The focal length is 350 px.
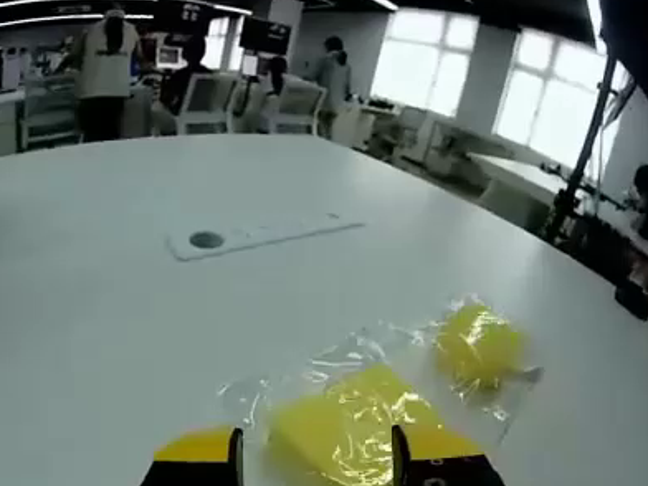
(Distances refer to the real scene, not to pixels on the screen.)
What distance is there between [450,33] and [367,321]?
5.585 meters

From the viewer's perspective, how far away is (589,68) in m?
3.194

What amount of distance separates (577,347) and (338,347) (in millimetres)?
328

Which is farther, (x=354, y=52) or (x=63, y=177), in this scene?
(x=354, y=52)

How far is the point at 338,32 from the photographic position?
224.57 inches

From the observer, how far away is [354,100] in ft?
14.401

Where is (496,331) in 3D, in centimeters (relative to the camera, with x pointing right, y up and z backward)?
(15.8, -7.8, -28.5)

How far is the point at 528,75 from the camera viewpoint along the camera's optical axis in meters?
3.844

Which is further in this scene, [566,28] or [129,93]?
[566,28]

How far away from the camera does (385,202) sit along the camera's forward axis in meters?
0.682

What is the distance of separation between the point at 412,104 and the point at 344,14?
2.361 meters

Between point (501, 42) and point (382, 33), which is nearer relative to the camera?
point (501, 42)

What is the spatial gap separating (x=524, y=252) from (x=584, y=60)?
4.714 metres

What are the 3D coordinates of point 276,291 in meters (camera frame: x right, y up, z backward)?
(-0.047, -0.048, -0.343)

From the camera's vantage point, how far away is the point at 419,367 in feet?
0.928

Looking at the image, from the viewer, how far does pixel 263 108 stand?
307.6 centimetres

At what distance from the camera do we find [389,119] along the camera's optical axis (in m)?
4.693

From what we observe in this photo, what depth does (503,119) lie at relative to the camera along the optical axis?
4.261 meters

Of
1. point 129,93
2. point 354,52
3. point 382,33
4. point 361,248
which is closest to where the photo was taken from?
point 361,248

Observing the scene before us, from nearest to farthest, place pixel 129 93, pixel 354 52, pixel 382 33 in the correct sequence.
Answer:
pixel 129 93 < pixel 382 33 < pixel 354 52

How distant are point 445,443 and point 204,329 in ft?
0.763

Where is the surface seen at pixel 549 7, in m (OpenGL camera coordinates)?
(2.721, 2.917, -2.851)

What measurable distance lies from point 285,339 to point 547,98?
5055 mm
